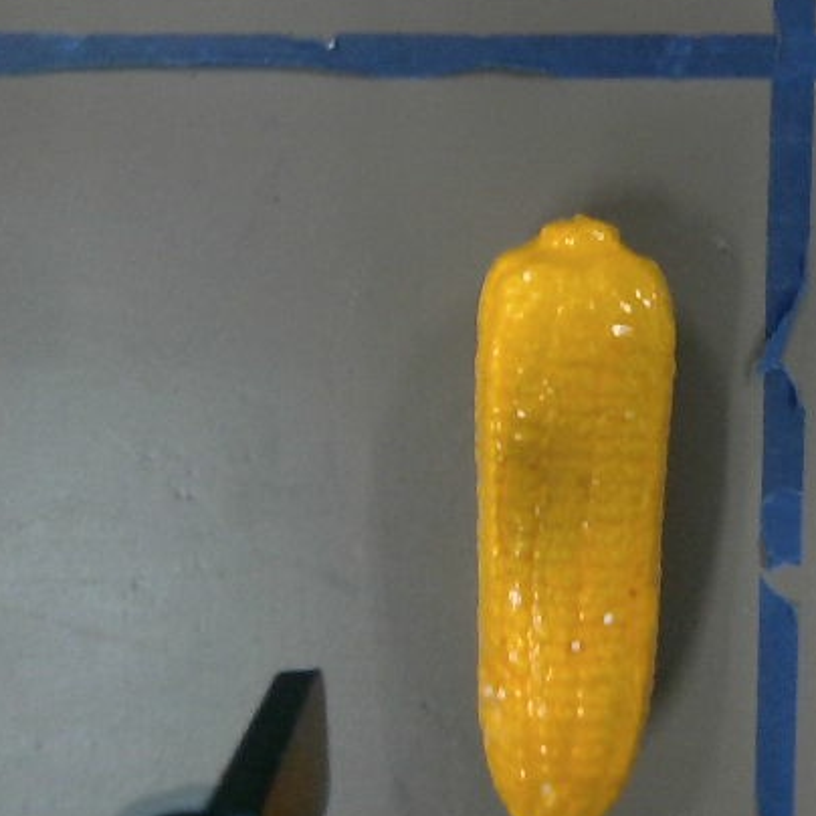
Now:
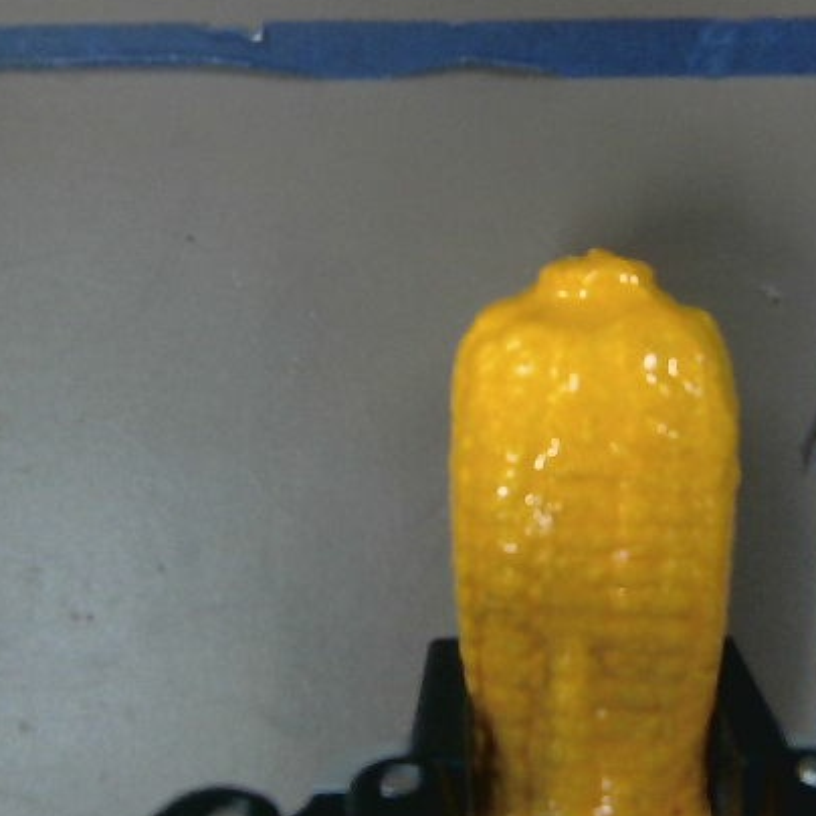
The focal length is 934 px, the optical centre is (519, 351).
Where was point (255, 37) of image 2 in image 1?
[329, 45]
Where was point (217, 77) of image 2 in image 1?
[298, 77]
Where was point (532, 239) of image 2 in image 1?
[538, 202]
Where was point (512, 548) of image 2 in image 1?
[525, 414]
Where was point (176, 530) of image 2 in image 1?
[260, 427]
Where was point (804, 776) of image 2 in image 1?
on the gripper
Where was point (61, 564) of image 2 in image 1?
[169, 454]
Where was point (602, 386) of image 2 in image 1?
[590, 304]
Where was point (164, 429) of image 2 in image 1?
[252, 348]
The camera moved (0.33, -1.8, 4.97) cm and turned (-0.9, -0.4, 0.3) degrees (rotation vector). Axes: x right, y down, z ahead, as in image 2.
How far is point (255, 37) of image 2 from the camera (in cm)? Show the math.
Same point in image 1: (329, 45)
Lens distortion: small
Without the rotation = (329, 45) rotated by (0.9, 0.4, -0.3) degrees = (333, 30)
Shift in x = 333 - 255 = 78 px
Pixels from centre = 333 - 519 = -186 px
Depth = (focal length * move right - pixels from centre * move ahead) / shift = (934 * 0.33 - (-186) * 4.97) / 78 = (308.22 - (-924.42)) / 78 = 1232.64 / 78 = 15.8 cm
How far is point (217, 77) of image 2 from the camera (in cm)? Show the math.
Same point in image 1: (298, 77)
Lens distortion: small
Without the rotation = (298, 77) rotated by (0.9, 0.4, -0.3) degrees = (302, 63)
Shift in x = 302 - 217 = 85 px
Pixels from centre = 302 - 519 = -217 px
Depth = (focal length * move right - pixels from centre * move ahead) / shift = (934 * 0.33 - (-217) * 4.97) / 85 = (308.22 - (-1078.49)) / 85 = 1386.71 / 85 = 16.3 cm
